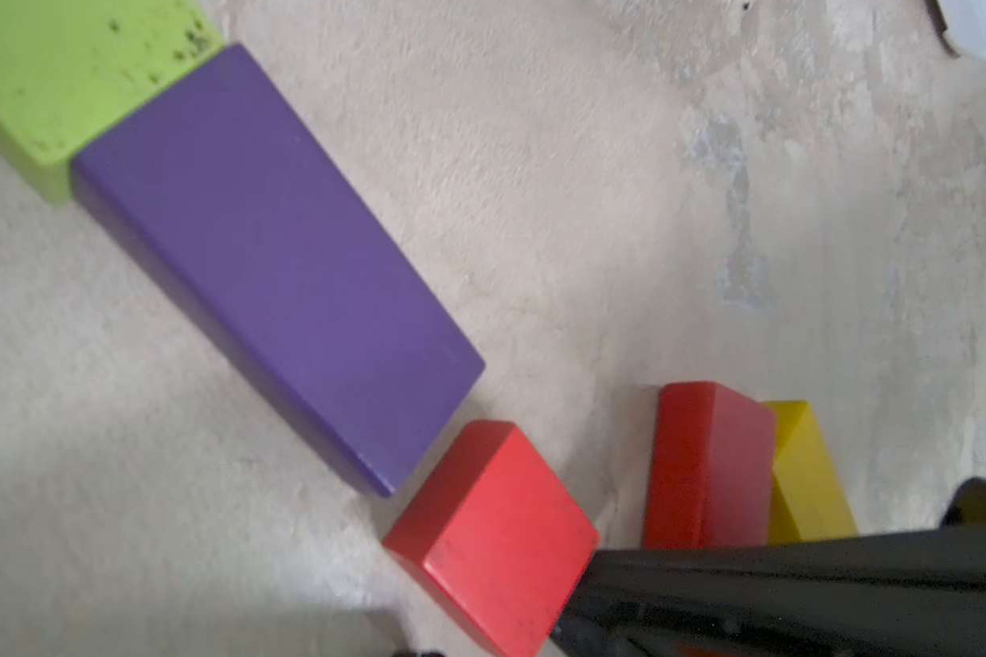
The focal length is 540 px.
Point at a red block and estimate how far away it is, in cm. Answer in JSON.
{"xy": [494, 539], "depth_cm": 9.2}
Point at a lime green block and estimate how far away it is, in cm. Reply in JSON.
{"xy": [37, 11], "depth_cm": 6.3}
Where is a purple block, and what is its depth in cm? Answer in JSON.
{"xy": [213, 184], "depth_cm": 7.3}
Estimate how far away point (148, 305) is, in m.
0.08
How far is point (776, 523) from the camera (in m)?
0.15
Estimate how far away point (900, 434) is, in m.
0.22
